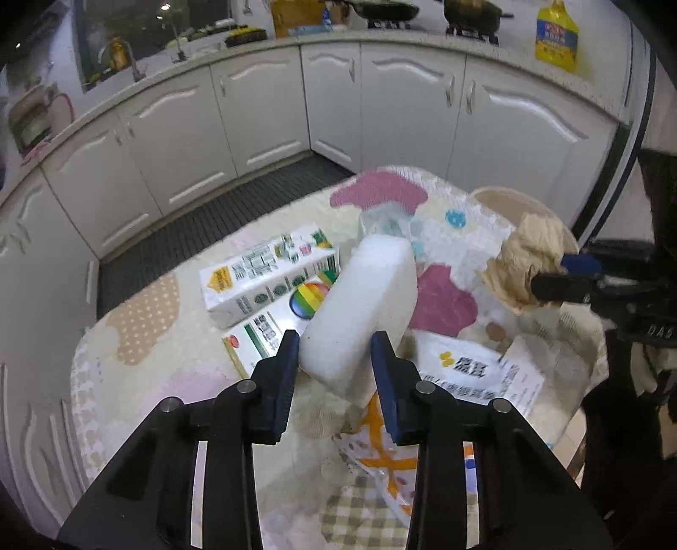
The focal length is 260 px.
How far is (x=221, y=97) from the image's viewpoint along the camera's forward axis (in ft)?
2.99

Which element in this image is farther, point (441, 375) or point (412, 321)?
point (412, 321)

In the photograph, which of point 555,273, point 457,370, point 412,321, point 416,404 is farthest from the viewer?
point 412,321

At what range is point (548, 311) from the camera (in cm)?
20.4

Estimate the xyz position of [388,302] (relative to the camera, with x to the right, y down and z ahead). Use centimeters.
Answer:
(2.6, 1.2, 12.5)

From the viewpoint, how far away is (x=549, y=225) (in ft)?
0.40

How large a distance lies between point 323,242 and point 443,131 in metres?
0.73

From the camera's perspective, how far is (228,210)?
1.18m

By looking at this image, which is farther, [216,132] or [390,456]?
[216,132]

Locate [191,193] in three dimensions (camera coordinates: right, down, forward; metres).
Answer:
(-0.738, -0.431, 1.150)

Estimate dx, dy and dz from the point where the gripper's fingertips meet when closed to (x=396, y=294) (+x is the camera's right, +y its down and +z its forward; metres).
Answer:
(0.032, -0.026, 0.001)

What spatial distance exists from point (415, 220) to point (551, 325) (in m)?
0.18

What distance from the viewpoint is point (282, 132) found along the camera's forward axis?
1245 mm

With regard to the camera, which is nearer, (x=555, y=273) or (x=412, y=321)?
(x=555, y=273)

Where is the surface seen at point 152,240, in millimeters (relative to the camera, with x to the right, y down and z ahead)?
(-930, -187, 1087)

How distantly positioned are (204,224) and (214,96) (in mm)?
627

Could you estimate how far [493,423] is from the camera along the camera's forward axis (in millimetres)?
58

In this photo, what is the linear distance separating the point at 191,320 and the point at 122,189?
46.05 inches

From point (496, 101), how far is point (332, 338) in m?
0.75

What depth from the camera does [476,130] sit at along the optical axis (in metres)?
0.59

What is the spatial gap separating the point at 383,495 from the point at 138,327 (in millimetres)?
274

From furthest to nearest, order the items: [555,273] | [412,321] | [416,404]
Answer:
[412,321] → [555,273] → [416,404]

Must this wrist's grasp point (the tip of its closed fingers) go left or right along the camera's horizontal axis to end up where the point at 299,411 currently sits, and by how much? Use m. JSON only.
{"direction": "left", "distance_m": 0.026}

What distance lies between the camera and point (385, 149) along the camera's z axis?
95.3cm

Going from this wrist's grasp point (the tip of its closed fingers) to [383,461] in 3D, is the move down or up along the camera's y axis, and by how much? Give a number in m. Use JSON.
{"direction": "down", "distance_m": 0.070}

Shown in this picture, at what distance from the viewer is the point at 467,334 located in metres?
0.20

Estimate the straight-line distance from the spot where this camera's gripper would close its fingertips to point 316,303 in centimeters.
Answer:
6.8
